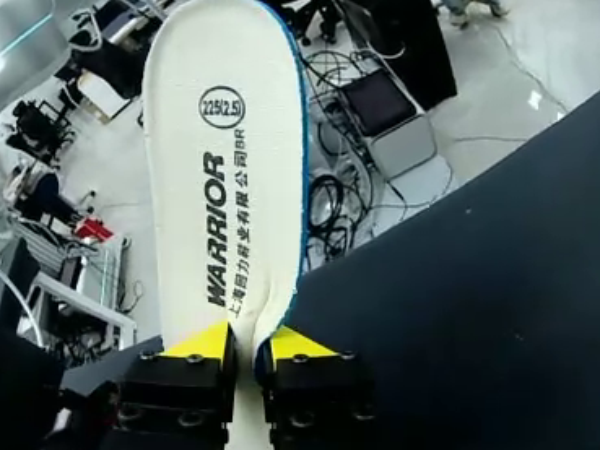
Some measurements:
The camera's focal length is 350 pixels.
nearer the camera, pixel (10, 179) or pixel (524, 111): Pixel (524, 111)
distance camera to pixel (352, 213): 1.20 m
d(pixel (524, 111), pixel (477, 18)): 0.82 m
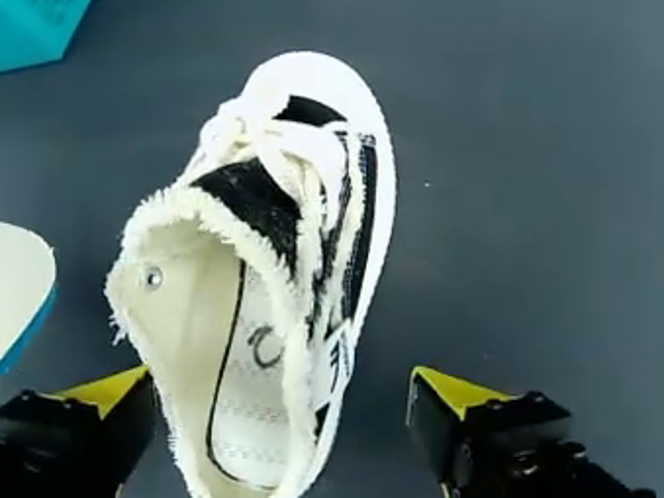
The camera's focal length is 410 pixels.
nearer the camera, pixel (155, 116) or pixel (343, 140): Pixel (343, 140)
distance camera to pixel (112, 167): 0.27 m
d(pixel (112, 167), pixel (306, 463)): 0.24 m
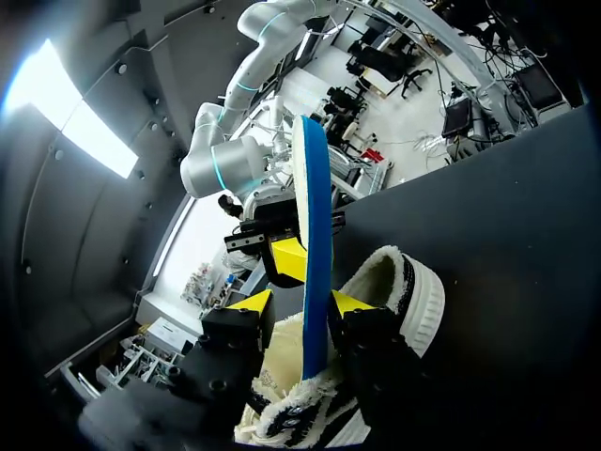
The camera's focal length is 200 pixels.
nearer the camera, pixel (221, 233) or pixel (362, 131): Pixel (362, 131)
distance camera to pixel (457, 225): 0.13 m
d(pixel (457, 225), pixel (221, 233)): 4.39 m
